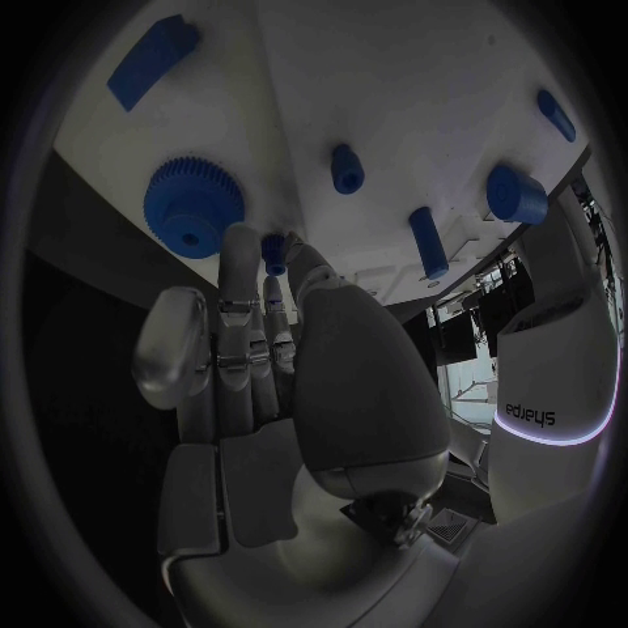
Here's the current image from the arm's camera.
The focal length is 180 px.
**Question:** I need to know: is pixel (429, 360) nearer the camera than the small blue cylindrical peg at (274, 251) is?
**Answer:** No.

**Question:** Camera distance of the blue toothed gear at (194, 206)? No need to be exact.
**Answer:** 71mm.

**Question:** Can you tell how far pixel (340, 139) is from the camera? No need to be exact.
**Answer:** 60mm.

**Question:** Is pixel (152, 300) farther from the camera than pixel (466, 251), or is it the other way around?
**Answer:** Pixel (152, 300).

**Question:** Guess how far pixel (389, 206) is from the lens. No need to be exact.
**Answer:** 97mm.

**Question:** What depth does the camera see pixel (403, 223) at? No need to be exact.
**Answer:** 112mm.

